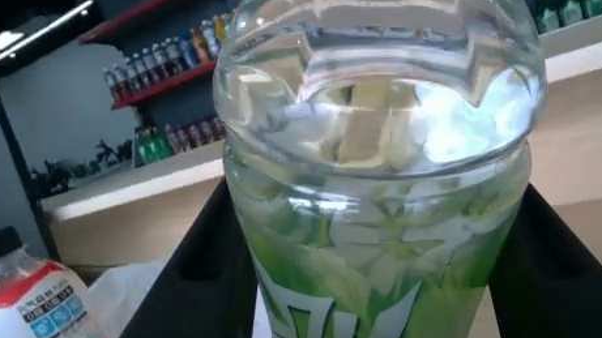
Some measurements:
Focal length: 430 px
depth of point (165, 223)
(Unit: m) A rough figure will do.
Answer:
0.69 m
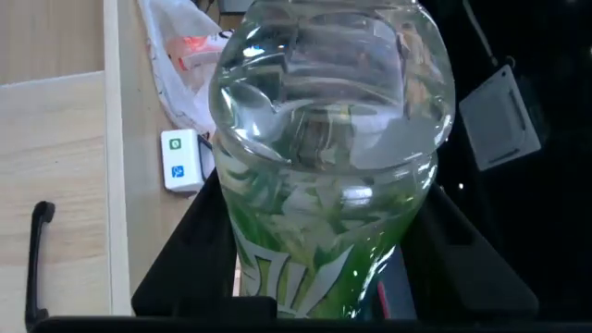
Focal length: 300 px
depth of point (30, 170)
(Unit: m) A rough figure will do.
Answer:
0.33 m
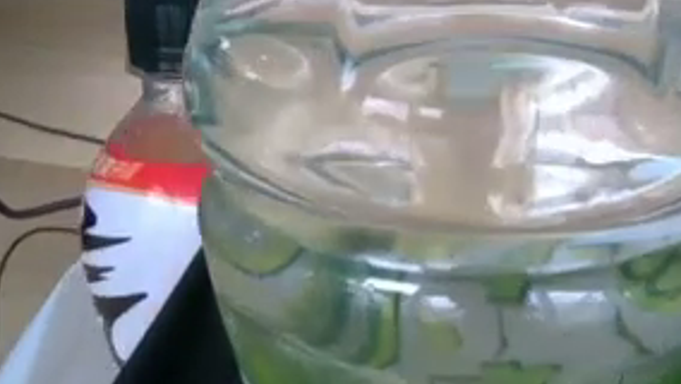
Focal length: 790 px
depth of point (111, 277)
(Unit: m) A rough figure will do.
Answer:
0.18 m
